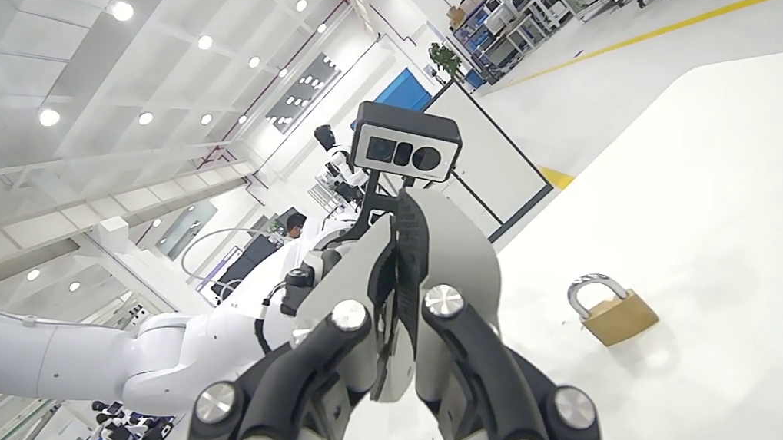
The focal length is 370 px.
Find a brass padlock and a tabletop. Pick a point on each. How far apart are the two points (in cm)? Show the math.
Brass padlock: at (612, 314), depth: about 26.7 cm
Tabletop: at (730, 198), depth: about 27.6 cm
Offset in the image plane: about 13.6 cm
Depth offset = 27.6 - 26.7 = 0.9 cm
Straight-line distance = sqrt(offset in the image plane^2 + depth offset^2) = sqrt(13.6^2 + 0.9^2) = 13.6 cm
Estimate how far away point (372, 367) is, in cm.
8.8
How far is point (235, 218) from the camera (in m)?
5.534
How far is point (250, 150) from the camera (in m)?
5.814
